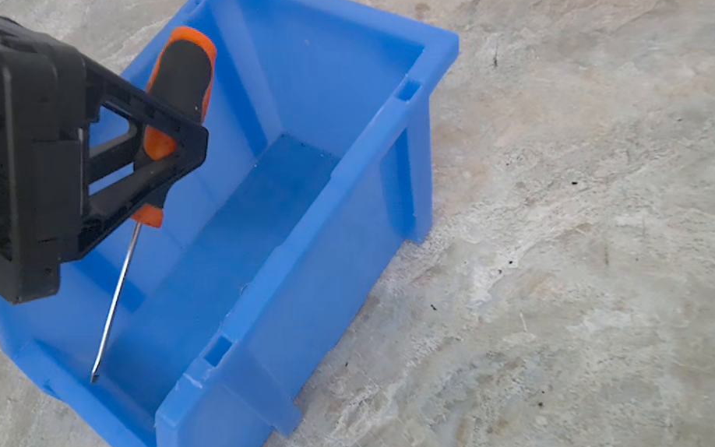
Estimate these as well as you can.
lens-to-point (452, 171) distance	360 millimetres.
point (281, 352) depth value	247 millimetres.
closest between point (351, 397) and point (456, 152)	Point (351, 397).
